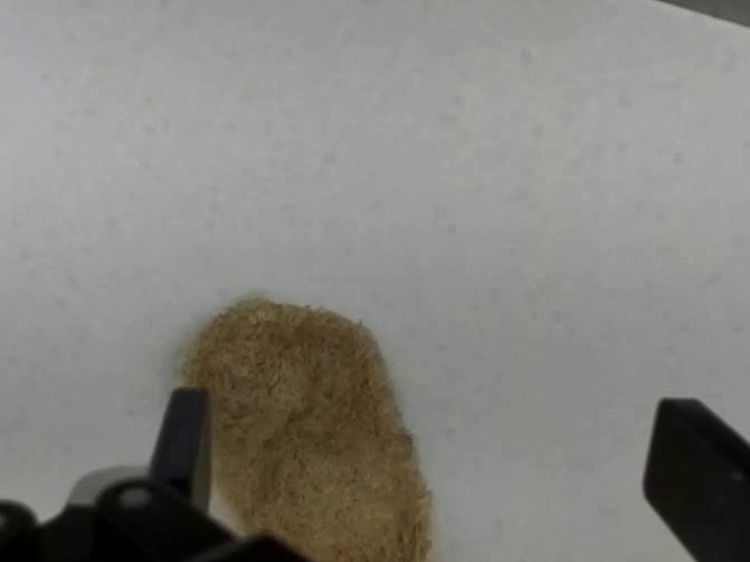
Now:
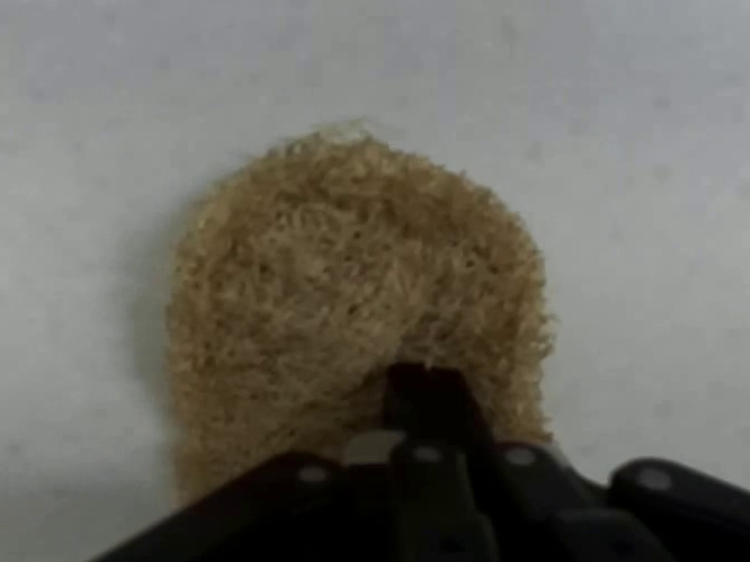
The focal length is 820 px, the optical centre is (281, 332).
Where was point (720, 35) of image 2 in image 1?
[657, 54]
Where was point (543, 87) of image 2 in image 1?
[538, 87]
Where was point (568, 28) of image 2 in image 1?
[555, 51]
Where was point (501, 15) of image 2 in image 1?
[513, 43]
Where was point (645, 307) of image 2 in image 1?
[598, 224]
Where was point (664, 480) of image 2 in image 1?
on the gripper
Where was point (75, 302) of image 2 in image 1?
[254, 207]
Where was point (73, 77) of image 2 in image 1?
[259, 82]
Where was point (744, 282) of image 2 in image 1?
[666, 210]
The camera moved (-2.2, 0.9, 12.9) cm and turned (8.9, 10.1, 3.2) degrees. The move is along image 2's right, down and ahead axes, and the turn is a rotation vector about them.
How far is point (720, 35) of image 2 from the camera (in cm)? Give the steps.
Match in image 1: (657, 54)
Lens distortion: small
With the camera's turn undone = (657, 54) rotated by (-8.9, -10.1, -3.2) degrees = (472, 187)
Disparity in x = 472 - 720 = -248 px
Pixels from centre = 472 - 281 = 191 px
Depth = (focal length * move right - pixels from centre * move ahead) / disparity = (820 * (-2.2) - 191 * 12.9) / (-248) = (-1804 - 2463.9) / (-248) = -4267.9 / (-248) = 17.2 cm
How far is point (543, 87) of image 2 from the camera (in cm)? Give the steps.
Match in image 1: (538, 87)
Lens distortion: small
With the camera's turn undone = (538, 87) rotated by (-8.9, -10.1, -3.2) degrees = (371, 218)
Disparity in x = 371 - 543 = -172 px
Pixels from centre = 371 - 281 = 90 px
Depth = (focal length * move right - pixels from centre * move ahead) / disparity = (820 * (-2.2) - 90 * 12.9) / (-172) = (-1804 - 1161) / (-172) = -2965 / (-172) = 17.2 cm
